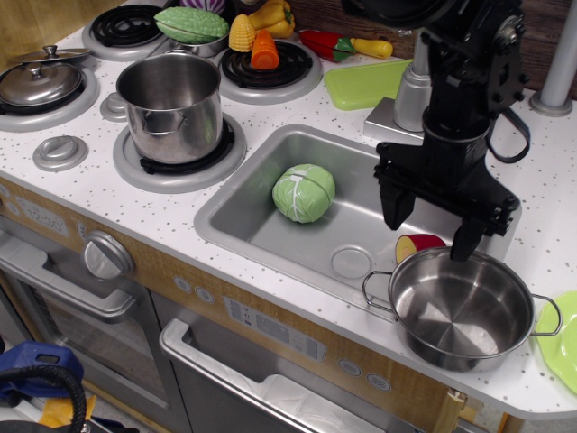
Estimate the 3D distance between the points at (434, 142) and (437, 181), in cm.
3.1
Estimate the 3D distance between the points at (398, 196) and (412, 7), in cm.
19.0
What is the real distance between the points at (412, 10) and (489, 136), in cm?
16.9
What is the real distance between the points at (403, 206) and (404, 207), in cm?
0.4
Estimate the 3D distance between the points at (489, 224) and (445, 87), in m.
0.104
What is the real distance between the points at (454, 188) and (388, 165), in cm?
5.9
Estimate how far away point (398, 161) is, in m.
0.379
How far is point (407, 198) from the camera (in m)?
0.414
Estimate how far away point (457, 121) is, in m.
0.320
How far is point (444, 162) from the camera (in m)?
0.348
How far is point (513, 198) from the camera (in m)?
0.350
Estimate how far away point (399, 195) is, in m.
0.396
